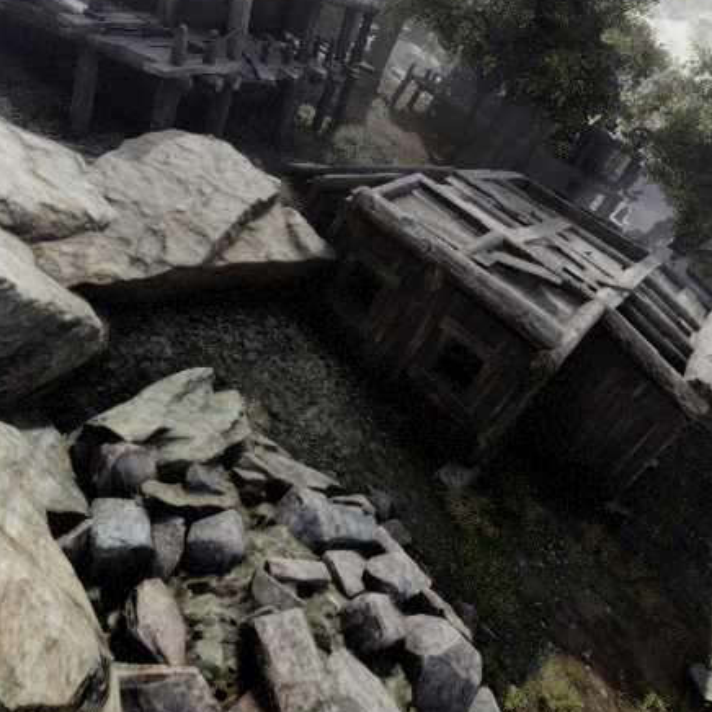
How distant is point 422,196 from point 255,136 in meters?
8.97

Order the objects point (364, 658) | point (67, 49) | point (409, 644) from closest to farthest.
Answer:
point (364, 658) → point (409, 644) → point (67, 49)

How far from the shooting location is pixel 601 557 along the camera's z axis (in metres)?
9.98

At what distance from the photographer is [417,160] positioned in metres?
25.2

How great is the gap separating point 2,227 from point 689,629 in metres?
12.4

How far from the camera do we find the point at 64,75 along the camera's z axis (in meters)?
13.3

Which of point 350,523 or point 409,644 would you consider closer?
point 409,644

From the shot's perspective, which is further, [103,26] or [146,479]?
[103,26]

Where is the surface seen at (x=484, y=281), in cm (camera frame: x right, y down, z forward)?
(210, -128, 879)

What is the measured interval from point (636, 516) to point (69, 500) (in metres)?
10.9

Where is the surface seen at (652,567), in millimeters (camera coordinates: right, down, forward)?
(5551, 3932, 10685)

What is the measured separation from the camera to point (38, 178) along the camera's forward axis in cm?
697

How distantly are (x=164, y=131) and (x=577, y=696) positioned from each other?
38.3ft

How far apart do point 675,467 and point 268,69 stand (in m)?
14.8

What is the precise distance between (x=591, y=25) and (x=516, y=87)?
4186 millimetres

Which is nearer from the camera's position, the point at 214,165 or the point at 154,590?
the point at 154,590

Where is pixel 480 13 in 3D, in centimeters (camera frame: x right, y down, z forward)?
(483, -1343, 1979)

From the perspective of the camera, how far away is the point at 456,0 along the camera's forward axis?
19073mm

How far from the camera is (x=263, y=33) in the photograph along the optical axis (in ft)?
56.3

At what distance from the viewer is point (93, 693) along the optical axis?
309 centimetres

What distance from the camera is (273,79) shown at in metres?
12.8

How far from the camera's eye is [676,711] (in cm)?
827

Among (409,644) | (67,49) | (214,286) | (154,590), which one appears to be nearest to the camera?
(154,590)
